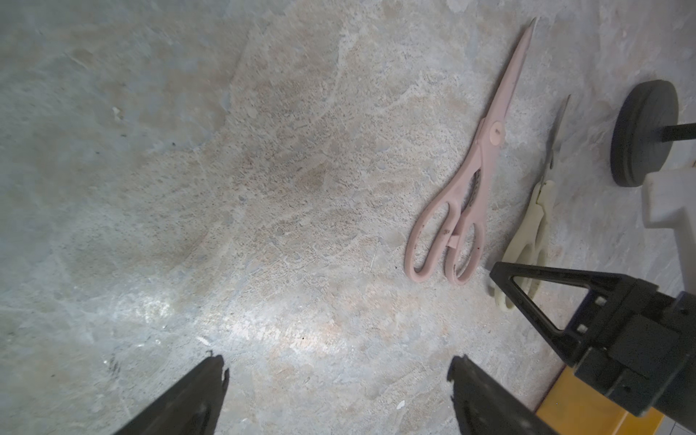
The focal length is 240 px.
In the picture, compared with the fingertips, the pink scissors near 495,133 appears higher.
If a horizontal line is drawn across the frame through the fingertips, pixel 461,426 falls below it.
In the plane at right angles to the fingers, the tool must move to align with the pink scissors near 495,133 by 12.0 cm right and 6.5 cm up.
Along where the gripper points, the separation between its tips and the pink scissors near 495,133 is 13.5 cm.
